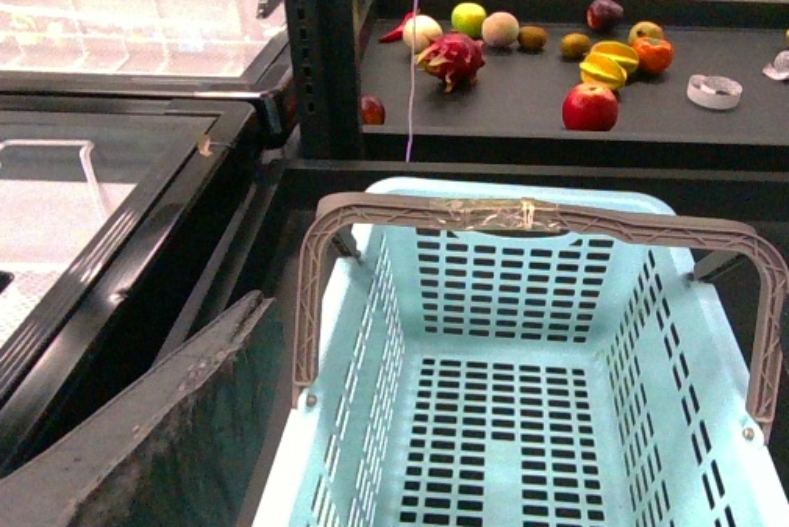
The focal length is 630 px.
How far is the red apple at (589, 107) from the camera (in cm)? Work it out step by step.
Actual span: about 9.6 cm
Endpoints: (563, 107), (617, 107)
Span in the image = 617 - 563 = 54 px
Distance from the camera = focal length * actual span / span in the image = 630 * 9.6 / 54 = 112.0 cm
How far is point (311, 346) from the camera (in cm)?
37.3
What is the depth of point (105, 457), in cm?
6.4
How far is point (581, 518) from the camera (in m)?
0.524
